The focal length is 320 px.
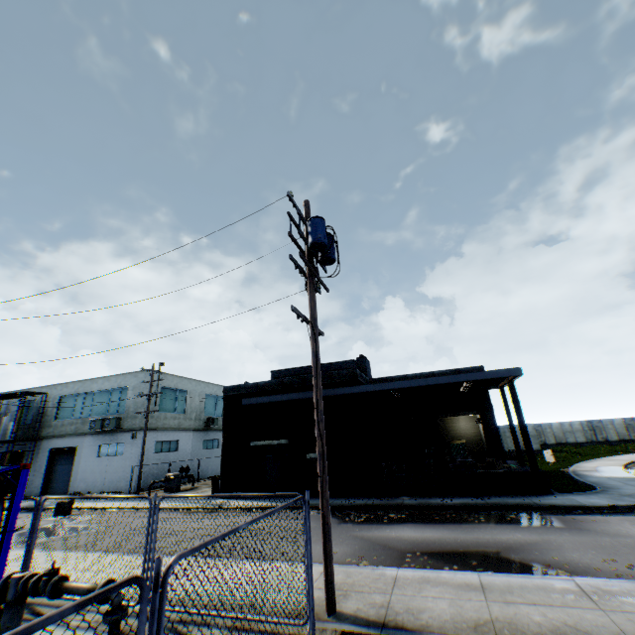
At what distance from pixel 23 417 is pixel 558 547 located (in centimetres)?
4390

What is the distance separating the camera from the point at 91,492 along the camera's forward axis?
87.5 ft

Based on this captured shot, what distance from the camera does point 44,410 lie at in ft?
99.9

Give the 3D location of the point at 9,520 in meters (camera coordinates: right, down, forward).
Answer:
(-7.56, 4.98, 7.79)

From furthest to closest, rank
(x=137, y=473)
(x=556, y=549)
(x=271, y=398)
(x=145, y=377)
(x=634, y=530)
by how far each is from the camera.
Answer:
(x=145, y=377)
(x=137, y=473)
(x=271, y=398)
(x=634, y=530)
(x=556, y=549)

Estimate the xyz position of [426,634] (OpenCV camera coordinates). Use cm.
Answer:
(181, 528, 529)

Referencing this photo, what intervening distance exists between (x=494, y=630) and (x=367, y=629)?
210 centimetres

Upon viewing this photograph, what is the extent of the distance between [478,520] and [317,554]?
6835mm

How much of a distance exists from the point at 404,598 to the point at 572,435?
52.4m

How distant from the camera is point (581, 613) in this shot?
5.58 meters

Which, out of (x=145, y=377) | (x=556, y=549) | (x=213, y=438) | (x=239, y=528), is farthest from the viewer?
(x=213, y=438)

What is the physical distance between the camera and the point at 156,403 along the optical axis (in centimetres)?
2862

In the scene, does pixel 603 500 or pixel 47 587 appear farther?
pixel 603 500

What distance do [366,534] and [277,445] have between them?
10214 mm

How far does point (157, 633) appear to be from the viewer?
274cm

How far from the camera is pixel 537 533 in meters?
10.5

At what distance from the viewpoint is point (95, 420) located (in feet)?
91.6

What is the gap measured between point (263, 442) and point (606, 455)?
34005 millimetres

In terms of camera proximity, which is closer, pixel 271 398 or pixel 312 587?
pixel 312 587

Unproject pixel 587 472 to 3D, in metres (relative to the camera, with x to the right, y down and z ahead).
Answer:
(18.02, 10.35, 21.16)

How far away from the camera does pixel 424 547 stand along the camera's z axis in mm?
9938

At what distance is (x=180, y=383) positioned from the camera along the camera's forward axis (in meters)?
32.0

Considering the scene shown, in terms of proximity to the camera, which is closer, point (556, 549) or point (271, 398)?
point (556, 549)
